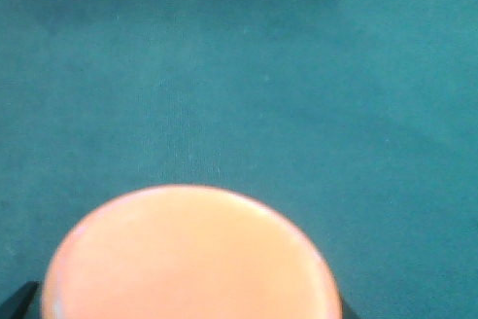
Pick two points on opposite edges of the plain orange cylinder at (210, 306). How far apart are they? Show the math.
Actual span ≈ 5.2 cm
Opposite edges: (41, 306), (341, 306)
Span in pixels = 341 − 41 = 300 px
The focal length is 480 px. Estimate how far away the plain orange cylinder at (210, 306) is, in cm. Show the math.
Depth = focal length × actual span / span in pixels = 480 × 5.2 / 300 = 8.3 cm
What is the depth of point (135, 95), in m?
0.62
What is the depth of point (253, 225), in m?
0.10
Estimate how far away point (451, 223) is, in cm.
48.2
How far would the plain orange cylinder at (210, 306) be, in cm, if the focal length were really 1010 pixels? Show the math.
Depth = focal length × actual span / span in pixels = 1010 × 5.2 / 300 = 17.5 cm
